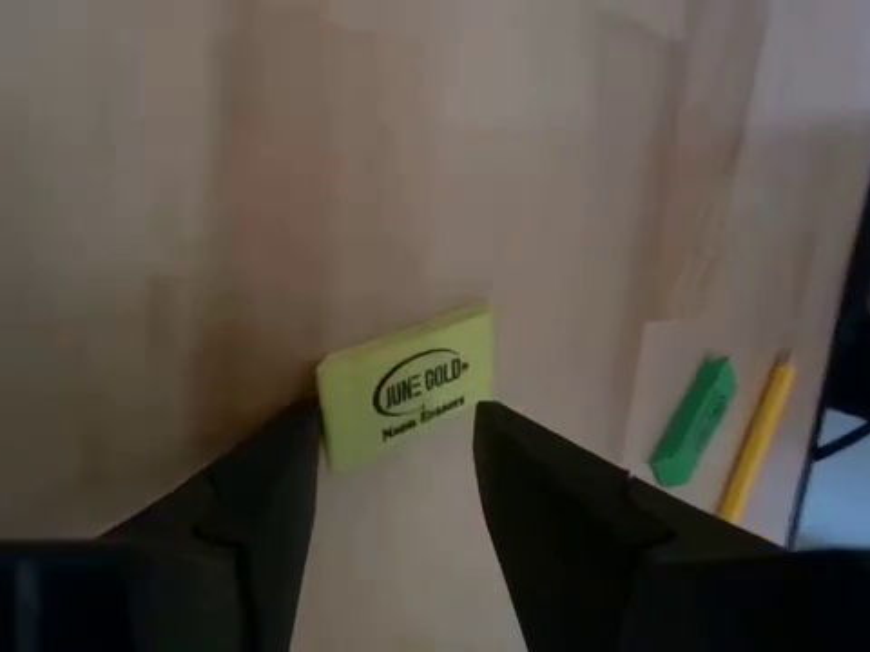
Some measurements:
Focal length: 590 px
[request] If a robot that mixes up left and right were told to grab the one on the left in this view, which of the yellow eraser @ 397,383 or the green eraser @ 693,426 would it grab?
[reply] the green eraser
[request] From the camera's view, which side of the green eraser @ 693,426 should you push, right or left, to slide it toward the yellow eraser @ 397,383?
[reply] right
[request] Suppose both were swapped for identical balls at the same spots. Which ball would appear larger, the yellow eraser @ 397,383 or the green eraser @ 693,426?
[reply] the yellow eraser
